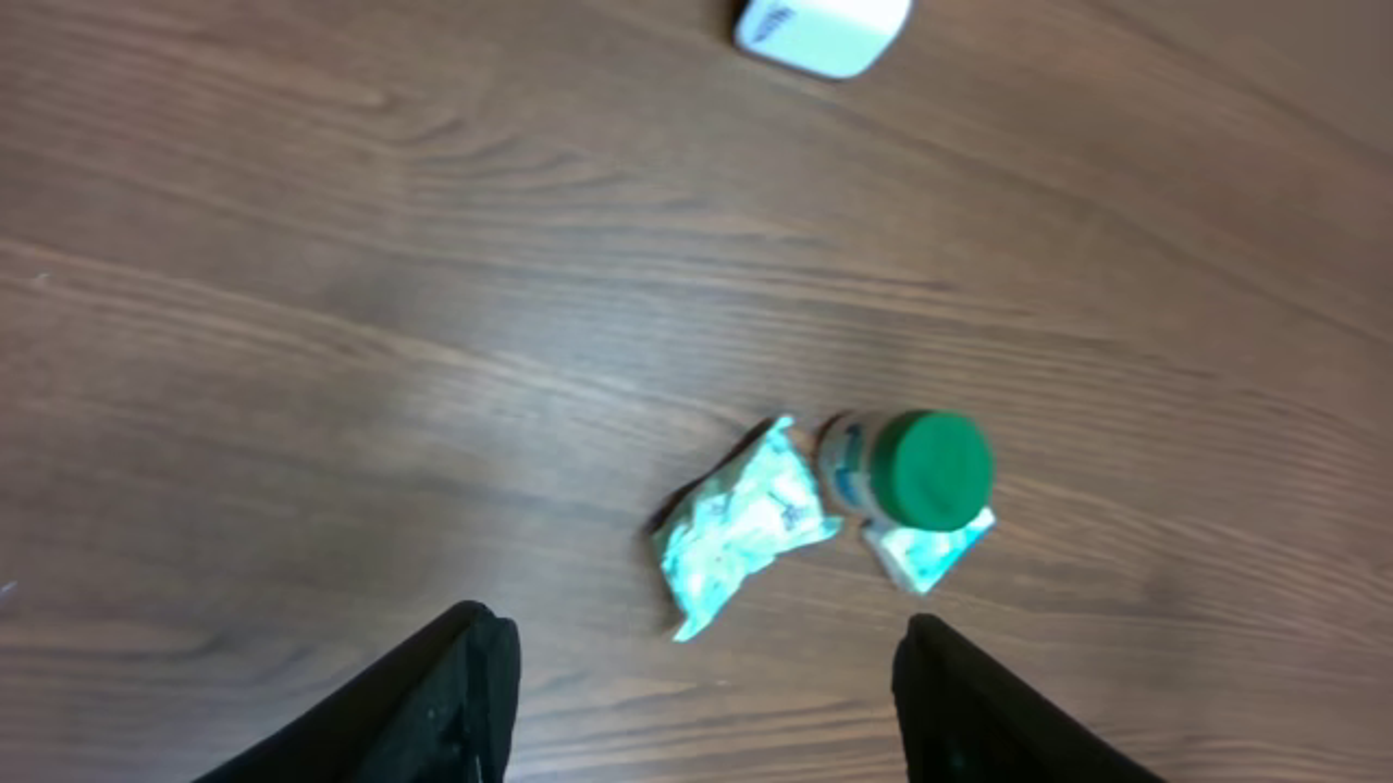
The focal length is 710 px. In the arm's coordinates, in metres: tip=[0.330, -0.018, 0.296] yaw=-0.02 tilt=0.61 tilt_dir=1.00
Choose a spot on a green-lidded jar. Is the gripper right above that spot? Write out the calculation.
Green-lidded jar: pixel (906, 466)
Where the gripper would land: (498, 481)
Gap right in the picture ~ 0.199 m
Gap up in the picture ~ 0.011 m
Picture right, in the arm's axes = (cos(yaw), sin(yaw)) = (cos(-0.02), sin(-0.02)) = (1.000, -0.020)
Picture up, in the arm's axes = (-sin(yaw), cos(yaw)) = (0.020, 1.000)
Move = gap right * picture right + gap up * picture up = 0.199 * (1.000, -0.020) + 0.011 * (0.020, 1.000) = (0.199, 0.007) m
Goal = tip + move = (0.330, -0.018) + (0.199, 0.007) = (0.529, -0.011) m
Length of the move = sqrt(0.199**2 + 0.007**2) = 0.199 m
Lined up (within 0.02 m)? 0.199 >= 0.02, so no
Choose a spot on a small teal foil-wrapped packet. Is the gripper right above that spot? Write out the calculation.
Small teal foil-wrapped packet: pixel (747, 518)
Where the gripper would land: (498, 481)
Gap right in the picture ~ 0.134 m
Gap up in the picture ~ -0.021 m
Picture right, in the arm's axes = (cos(yaw), sin(yaw)) = (cos(-0.02), sin(-0.02)) = (1.000, -0.020)
Picture up, in the arm's axes = (-sin(yaw), cos(yaw)) = (0.020, 1.000)
Move = gap right * picture right + gap up * picture up = 0.134 * (1.000, -0.020) + (-0.021) * (0.020, 1.000) = (0.134, -0.024) m
Goal = tip + move = (0.330, -0.018) + (0.134, -0.024) = (0.464, -0.042) m
Length of the move = sqrt(0.134**2 + (-0.024)**2) = 0.136 m
Lined up (within 0.02 m)? 0.136 >= 0.02, so no
